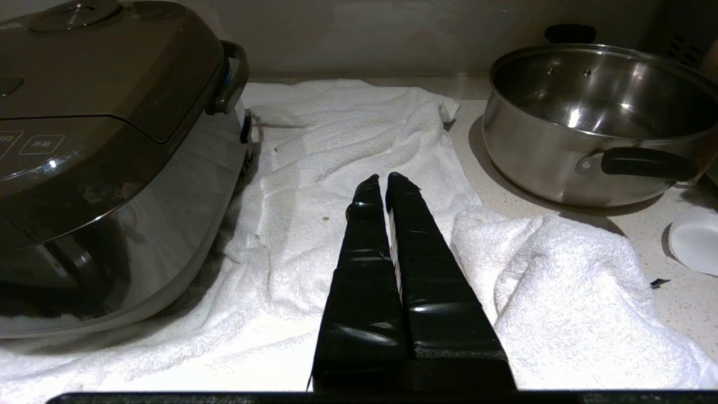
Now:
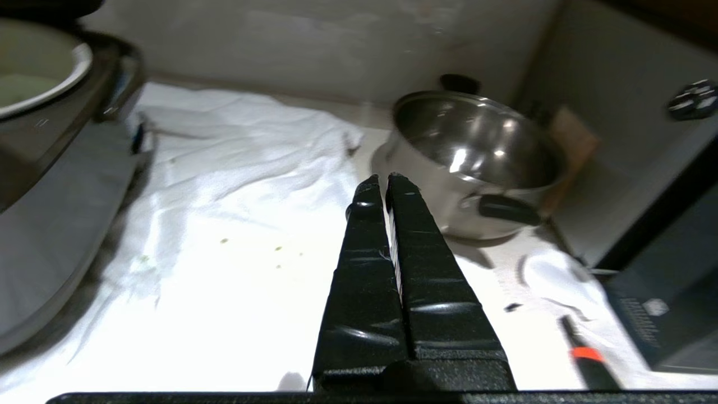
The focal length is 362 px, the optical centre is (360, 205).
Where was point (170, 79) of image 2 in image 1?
[270, 78]
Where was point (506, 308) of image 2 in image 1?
[647, 285]
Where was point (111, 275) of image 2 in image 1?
[230, 252]
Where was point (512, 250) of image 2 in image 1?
[653, 218]
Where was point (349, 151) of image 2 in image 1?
[444, 125]
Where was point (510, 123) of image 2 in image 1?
[639, 69]
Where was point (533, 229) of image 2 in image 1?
[680, 192]
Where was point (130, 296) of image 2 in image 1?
[245, 270]
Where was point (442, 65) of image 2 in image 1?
[546, 18]
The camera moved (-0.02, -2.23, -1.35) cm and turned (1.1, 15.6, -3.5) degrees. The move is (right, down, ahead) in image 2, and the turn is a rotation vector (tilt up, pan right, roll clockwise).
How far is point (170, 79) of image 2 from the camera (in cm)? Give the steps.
In image 1: (270, 78)
Lens distortion: small
Without the rotation = (270, 78) rotated by (-1.1, -15.6, 3.5) degrees = (165, 63)
Shift in y = 63 − 79 = -16 px
Pixels from centre = 63 − 205 = -142 px
Depth = (focal length × move down − pixels from centre × move ahead) / shift = (362 × (-2.23) − (-142) × (-1.35)) / (-16) = (-807.26 − 191.7) / (-16) = -998.96 / (-16) = 62.4 cm
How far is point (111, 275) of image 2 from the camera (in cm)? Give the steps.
In image 1: (230, 252)
Lens distortion: small
Without the rotation = (230, 252) rotated by (-1.1, -15.6, 3.5) degrees = (99, 254)
Shift in y = 254 − 275 = -21 px
Pixels from centre = 254 − 205 = 49 px
Depth = (focal length × move down − pixels from centre × move ahead) / shift = (362 × (-2.23) − 49 × (-1.35)) / (-21) = (-807.26 − (-66.15)) / (-21) = -741.11 / (-21) = 35.3 cm
